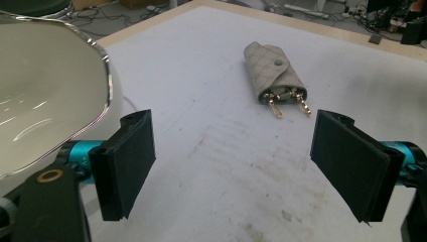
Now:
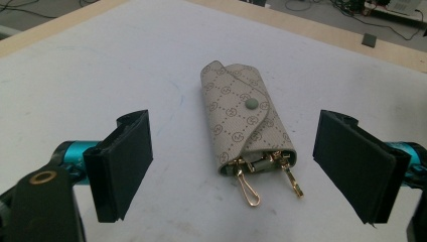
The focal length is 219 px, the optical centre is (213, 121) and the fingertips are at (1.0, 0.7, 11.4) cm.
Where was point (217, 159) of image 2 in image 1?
[256, 91]
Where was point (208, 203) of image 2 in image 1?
[252, 114]
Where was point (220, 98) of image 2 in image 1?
[258, 61]
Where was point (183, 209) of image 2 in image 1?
[236, 116]
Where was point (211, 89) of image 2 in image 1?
[252, 57]
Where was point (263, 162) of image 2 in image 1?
[285, 93]
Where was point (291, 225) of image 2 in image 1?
[302, 127]
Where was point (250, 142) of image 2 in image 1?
[277, 81]
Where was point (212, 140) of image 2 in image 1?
[254, 82]
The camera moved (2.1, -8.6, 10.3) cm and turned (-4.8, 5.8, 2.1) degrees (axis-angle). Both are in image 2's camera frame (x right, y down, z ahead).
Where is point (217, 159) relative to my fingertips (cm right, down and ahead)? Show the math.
Match in image 1: (256, 91)
Lens distortion: small
With the camera's turn undone = (256, 91) rotated by (4.8, -5.8, -2.1) degrees = (232, 71)
Parallax in y = 71 - 159 = -88 px
Pixels from centre = 71 - 121 = -50 px
Depth = (focal length · move down - pixels from centre · move ahead) / parallax = (219 · (-8.6) - (-50) · 10.3) / (-88) = (-1883.4 - (-515)) / (-88) = -1368.4 / (-88) = 15.6 cm
Right of the camera = (x - centre x) · depth / focal length = (217 - 213) · 15.6 / 219 = 0.3 cm
Down from the camera = (y - centre y) · depth / focal length = (159 - 121) · 15.6 / 219 = 2.7 cm
From the fingertips = (right, down, depth) - fingertips = (0.3, 2.7, 15.6) - (1.0, 0.7, 11.4) = (-0.7, 2.0, 4.2) cm
If I closed now, would that point be between the fingertips? no
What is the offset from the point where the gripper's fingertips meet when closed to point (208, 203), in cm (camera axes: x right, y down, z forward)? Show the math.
Match in image 1: (252, 114)
Lens distortion: small
With the camera's turn undone = (252, 114) rotated by (4.8, -5.8, -2.1) degrees = (229, 95)
Parallax in y = 95 - 203 = -108 px
Pixels from centre = 95 - 121 = -26 px
Depth = (focal length · move down - pixels from centre · move ahead) / parallax = (219 · (-8.6) - (-26) · 10.3) / (-108) = (-1883.4 - (-267.8)) / (-108) = -1615.6 / (-108) = 15.0 cm
Right of the camera = (x - centre x) · depth / focal length = (208 - 213) · 15.0 / 219 = -0.3 cm
Down from the camera = (y - centre y) · depth / focal length = (203 - 121) · 15.0 / 219 = 5.6 cm
From the fingertips = (right, down, depth) - fingertips = (-0.3, 5.6, 15.0) - (1.0, 0.7, 11.4) = (-1.3, 4.9, 3.6) cm
If I closed now, would that point be between the fingertips? no
